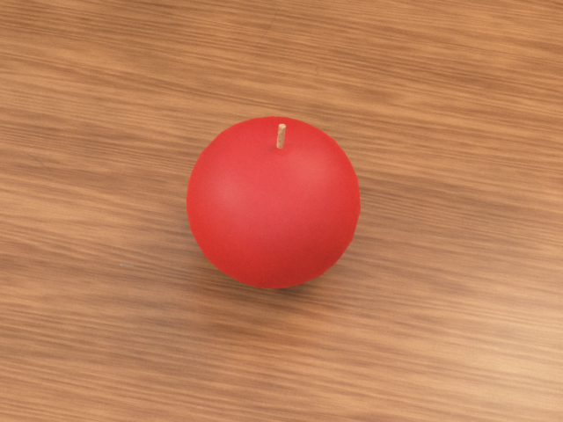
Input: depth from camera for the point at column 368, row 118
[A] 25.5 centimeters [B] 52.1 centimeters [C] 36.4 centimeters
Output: [C]
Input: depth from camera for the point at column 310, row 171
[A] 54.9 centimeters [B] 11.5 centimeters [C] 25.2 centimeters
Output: [C]
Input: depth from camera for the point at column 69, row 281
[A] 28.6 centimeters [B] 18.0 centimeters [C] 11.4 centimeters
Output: [A]
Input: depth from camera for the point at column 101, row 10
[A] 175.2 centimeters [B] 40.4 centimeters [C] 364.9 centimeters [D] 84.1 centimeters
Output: [B]
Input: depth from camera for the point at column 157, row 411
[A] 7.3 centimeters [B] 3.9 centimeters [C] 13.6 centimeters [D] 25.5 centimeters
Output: [D]
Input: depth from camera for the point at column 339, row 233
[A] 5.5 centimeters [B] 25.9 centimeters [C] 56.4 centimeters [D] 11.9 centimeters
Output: [B]
